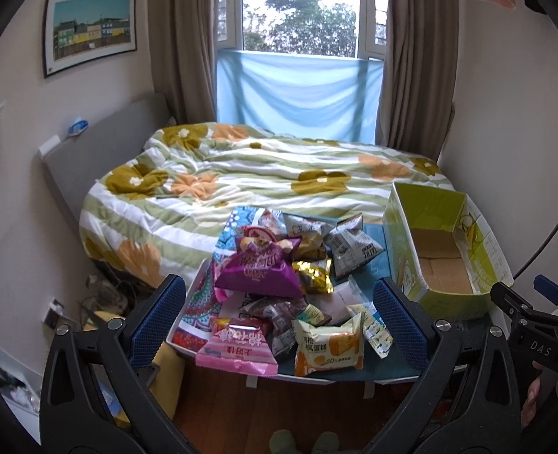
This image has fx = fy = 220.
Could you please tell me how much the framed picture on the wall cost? I'm sorry, but the photo doesn't show what the framed picture cost.
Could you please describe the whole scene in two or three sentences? This is a bedroom with a bed covered by a floral quilt, set beneath a window with a light blue cloth over its lower part and dark curtains at the sides. In front of the bed, a low surface holds many shiny packets in assorted colours, with an open yellow-green box on the right. Two black gripper fingers reach in from the bottom corners.
Please give distance of the bright patterned cloth at pixel (194, 300) from the floral quilt at pixel (245, 174). [millimetres] The distance of the bright patterned cloth at pixel (194, 300) from the floral quilt at pixel (245, 174) is about 870 millimetres.
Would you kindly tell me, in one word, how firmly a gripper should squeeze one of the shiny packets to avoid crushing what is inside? Gently
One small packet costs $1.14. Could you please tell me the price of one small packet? One small packet costs $1.14.
